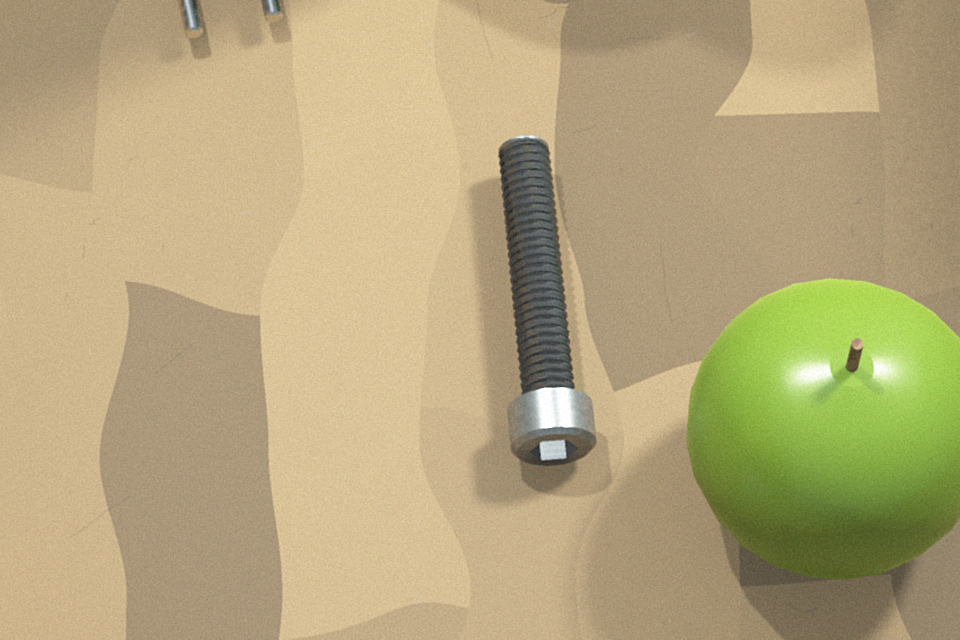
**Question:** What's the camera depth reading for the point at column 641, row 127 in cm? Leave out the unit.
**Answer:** 65.0

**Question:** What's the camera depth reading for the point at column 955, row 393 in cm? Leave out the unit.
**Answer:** 56.2

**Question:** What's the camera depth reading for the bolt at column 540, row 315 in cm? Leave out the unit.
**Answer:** 61.1

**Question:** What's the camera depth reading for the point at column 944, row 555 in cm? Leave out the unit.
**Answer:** 60.0

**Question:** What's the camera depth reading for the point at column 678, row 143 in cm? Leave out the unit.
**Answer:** 64.8

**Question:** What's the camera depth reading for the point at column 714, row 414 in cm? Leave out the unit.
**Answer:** 56.7

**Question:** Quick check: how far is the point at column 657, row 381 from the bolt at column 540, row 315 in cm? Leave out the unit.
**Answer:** 3.1

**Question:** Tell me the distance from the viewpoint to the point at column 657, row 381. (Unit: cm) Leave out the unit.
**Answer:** 62.0

